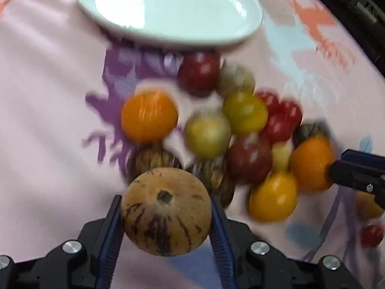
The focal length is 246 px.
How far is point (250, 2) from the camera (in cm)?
31.3
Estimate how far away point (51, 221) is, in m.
0.16
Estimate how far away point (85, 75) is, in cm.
22.6
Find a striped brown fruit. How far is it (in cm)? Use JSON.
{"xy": [166, 211], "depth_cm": 9.7}
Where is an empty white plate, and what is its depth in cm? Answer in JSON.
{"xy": [240, 17], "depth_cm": 31.2}
